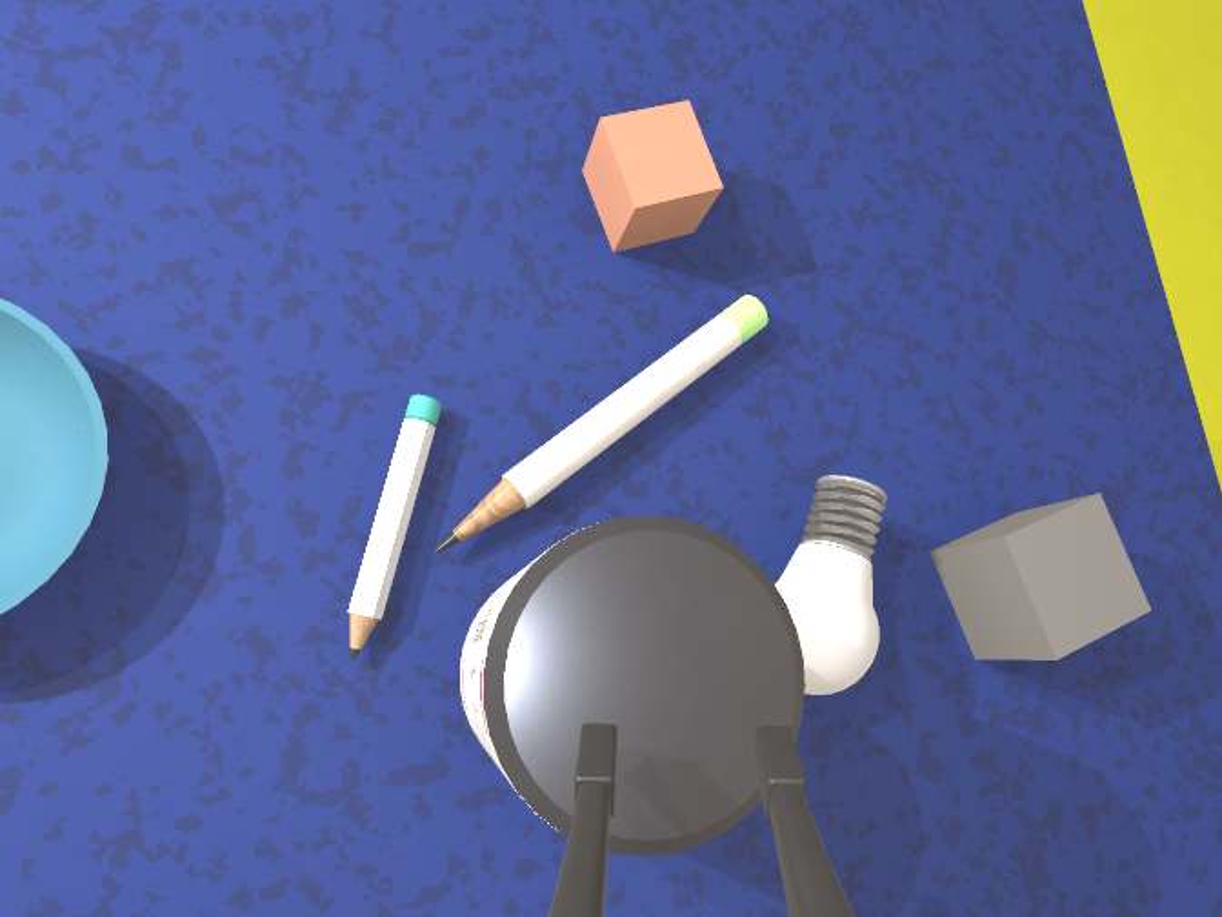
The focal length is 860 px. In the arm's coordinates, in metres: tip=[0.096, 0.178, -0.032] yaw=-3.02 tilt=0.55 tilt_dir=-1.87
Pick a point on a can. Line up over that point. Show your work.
Can: pixel (642, 666)
Spot straight below the gripper: (668, 737)
Error right in the image ≈ -0.006 m
Error up in the image ≈ 0.015 m
Image right, in the arm's axes = (cos(yaw), sin(yaw)) = (cos(-3.02), sin(-3.02)) = (-0.993, -0.121)
Image up, in the arm's axes = (-sin(yaw), cos(yaw)) = (0.121, -0.993)
Move = error right · image right + error up · image up = -0.006 · (-0.993, -0.121) + 0.015 · (0.121, -0.993) = (0.008, -0.014) m
Target = tip + move = (0.096, 0.178) + (0.008, -0.014) = (0.104, 0.164) m
Distance to move = √(0.008² + (-0.014)²) = 0.016 m
Lined up before the move (within 0.02 m)? 0.016 < 0.02, so yes
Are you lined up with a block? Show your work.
Block: pixel (1041, 581)
Spot straight below the gripper: (668, 737)
Error right in the image ≈ 0.151 m
Error up in the image ≈ 0.044 m
Image right, in the arm's axes = (cos(yaw), sin(yaw)) = (cos(-3.02), sin(-3.02)) = (-0.993, -0.121)
Image up, in the arm's axes = (-sin(yaw), cos(yaw)) = (0.121, -0.993)
Move = error right · image right + error up · image up = 0.151 · (-0.993, -0.121) + 0.044 · (0.121, -0.993) = (-0.145, -0.062) m
Target = tip + move = (0.096, 0.178) + (-0.145, -0.062) = (-0.049, 0.116) m
Distance to move = √((-0.145)² + (-0.062)²) = 0.158 m
Lined up (within 0.02 m)? 0.158 ≥ 0.02, so no
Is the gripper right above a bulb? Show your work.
Bulb: pixel (835, 583)
Spot straight below the gripper: (668, 737)
Error right in the image ≈ 0.079 m
Error up in the image ≈ 0.042 m
Image right, in the arm's axes = (cos(yaw), sin(yaw)) = (cos(-3.02), sin(-3.02)) = (-0.993, -0.121)
Image up, in the arm's axes = (-sin(yaw), cos(yaw)) = (0.121, -0.993)
Move = error right · image right + error up · image up = 0.079 · (-0.993, -0.121) + 0.042 · (0.121, -0.993) = (-0.073, -0.051) m
Target = tip + move = (0.096, 0.178) + (-0.073, -0.051) = (0.023, 0.127) m
Distance to move = √((-0.073)² + (-0.051)²) = 0.089 m
Lined up (within 0.02 m)? 0.089 ≥ 0.02, so no
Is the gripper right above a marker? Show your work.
Marker: pixel (613, 417)
Spot straight below the gripper: (668, 737)
Error right in the image ≈ 0.007 m (measured in the arm's xy plane; from this camera angle, the point appears left of the landing spot)
Error up in the image ≈ 0.098 m
Image right, in the arm's axes = (cos(yaw), sin(yaw)) = (cos(-3.02), sin(-3.02)) = (-0.993, -0.121)
Image up, in the arm's axes = (-sin(yaw), cos(yaw)) = (0.121, -0.993)
Move = error right · image right + error up · image up = 0.007 · (-0.993, -0.121) + 0.098 · (0.121, -0.993) = (0.005, -0.098) m
Target = tip + move = (0.096, 0.178) + (0.005, -0.098) = (0.101, 0.080) m
Distance to move = √(0.005² + (-0.098)²) = 0.098 m
Lined up (within 0.02 m)? 0.098 ≥ 0.02, so no
